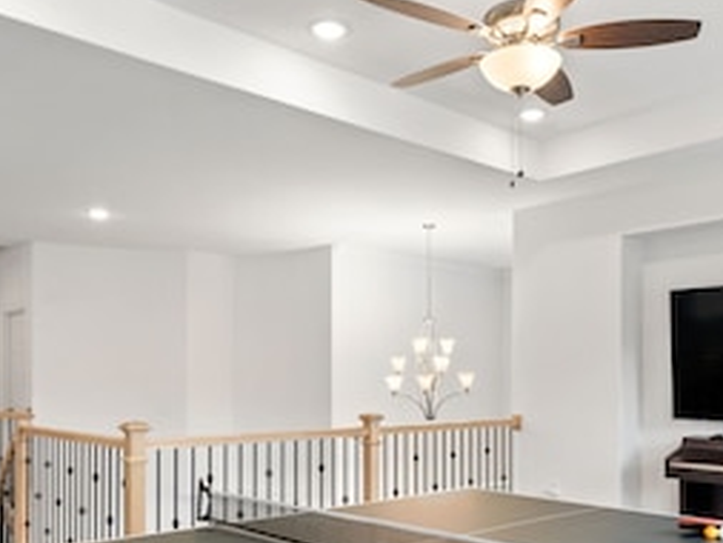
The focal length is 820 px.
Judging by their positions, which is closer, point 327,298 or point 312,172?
point 312,172

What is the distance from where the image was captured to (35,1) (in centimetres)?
347

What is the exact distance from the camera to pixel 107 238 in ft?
28.0

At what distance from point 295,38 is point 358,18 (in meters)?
0.38

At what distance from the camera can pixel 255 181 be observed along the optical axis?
19.5ft

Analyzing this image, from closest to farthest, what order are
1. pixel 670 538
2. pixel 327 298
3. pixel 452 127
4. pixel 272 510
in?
pixel 670 538
pixel 272 510
pixel 452 127
pixel 327 298

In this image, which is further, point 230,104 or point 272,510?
point 230,104

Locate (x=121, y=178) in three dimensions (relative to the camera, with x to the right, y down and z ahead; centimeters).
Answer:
(-164, -60, 597)

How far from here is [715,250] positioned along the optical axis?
220 inches

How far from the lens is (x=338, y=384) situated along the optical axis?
836cm

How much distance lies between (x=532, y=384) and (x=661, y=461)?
1.13 meters

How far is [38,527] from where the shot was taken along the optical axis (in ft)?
21.1

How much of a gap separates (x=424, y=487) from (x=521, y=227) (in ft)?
7.31

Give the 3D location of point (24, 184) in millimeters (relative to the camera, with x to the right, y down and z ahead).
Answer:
(-2385, -576, 6202)

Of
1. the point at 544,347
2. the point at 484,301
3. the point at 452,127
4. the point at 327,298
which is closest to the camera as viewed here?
the point at 452,127

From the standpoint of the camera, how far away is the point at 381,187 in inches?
236

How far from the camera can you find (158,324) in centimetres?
927

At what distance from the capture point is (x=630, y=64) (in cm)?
445

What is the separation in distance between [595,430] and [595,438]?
63mm

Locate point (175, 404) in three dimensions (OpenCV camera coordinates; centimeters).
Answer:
(-204, 152, 918)

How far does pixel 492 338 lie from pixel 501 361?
0.37 m

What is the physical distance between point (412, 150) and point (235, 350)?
521cm

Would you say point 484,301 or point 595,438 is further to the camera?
point 484,301
